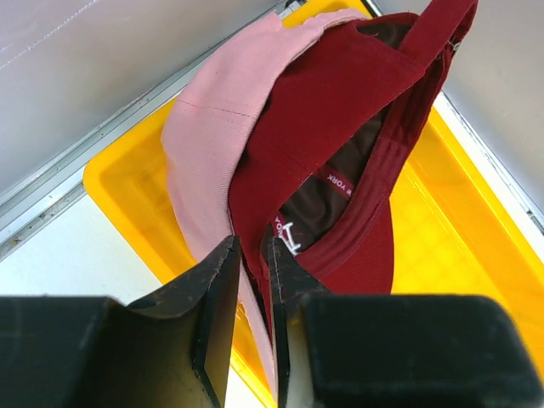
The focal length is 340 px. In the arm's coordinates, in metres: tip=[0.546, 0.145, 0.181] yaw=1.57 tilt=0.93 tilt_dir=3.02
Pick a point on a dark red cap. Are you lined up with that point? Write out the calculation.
Dark red cap: pixel (340, 127)
Going straight down, the gripper lands at: (252, 243)
Error right in the picture ≈ 0.034 m
Error up in the picture ≈ 0.050 m
Picture right, in the arm's axes = (cos(yaw), sin(yaw)) = (cos(1.57), sin(1.57)) = (0.001, 1.000)
Picture up, in the arm's axes = (-sin(yaw), cos(yaw)) = (-1.000, 0.001)
Move = error right × picture right + error up × picture up = 0.034 × (0.001, 1.000) + 0.050 × (-1.000, 0.001) = (-0.050, 0.034) m
Target = tip + move = (0.546, 0.145) + (-0.050, 0.034) = (0.496, 0.179) m
Distance to move = √((-0.050)² + 0.034²) = 0.060 m
Lined up (within 0.02 m)? 0.060 ≥ 0.02, so no
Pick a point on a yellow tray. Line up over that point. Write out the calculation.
Yellow tray: pixel (458, 222)
Going straight down, the gripper lands at: (252, 243)
Error right in the picture ≈ 0.211 m
Error up in the picture ≈ 0.010 m
Picture right, in the arm's axes = (cos(yaw), sin(yaw)) = (cos(1.57), sin(1.57)) = (0.001, 1.000)
Picture up, in the arm's axes = (-sin(yaw), cos(yaw)) = (-1.000, 0.001)
Move = error right × picture right + error up × picture up = 0.211 × (0.001, 1.000) + 0.010 × (-1.000, 0.001) = (-0.010, 0.211) m
Target = tip + move = (0.546, 0.145) + (-0.010, 0.211) = (0.536, 0.356) m
Distance to move = √((-0.010)² + 0.211²) = 0.211 m
Lined up to begin with (within 0.02 m)? 0.211 ≥ 0.02, so no
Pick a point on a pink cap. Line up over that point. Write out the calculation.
Pink cap: pixel (217, 135)
Going straight down, the gripper lands at: (252, 243)
Error right in the picture ≈ -0.016 m
Error up in the picture ≈ 0.054 m
Picture right, in the arm's axes = (cos(yaw), sin(yaw)) = (cos(1.57), sin(1.57)) = (0.001, 1.000)
Picture up, in the arm's axes = (-sin(yaw), cos(yaw)) = (-1.000, 0.001)
Move = error right × picture right + error up × picture up = -0.016 × (0.001, 1.000) + 0.054 × (-1.000, 0.001) = (-0.054, -0.016) m
Target = tip + move = (0.546, 0.145) + (-0.054, -0.016) = (0.492, 0.129) m
Distance to move = √((-0.054)² + (-0.016)²) = 0.056 m
Lined up to begin with (within 0.02 m)? 0.056 ≥ 0.02, so no
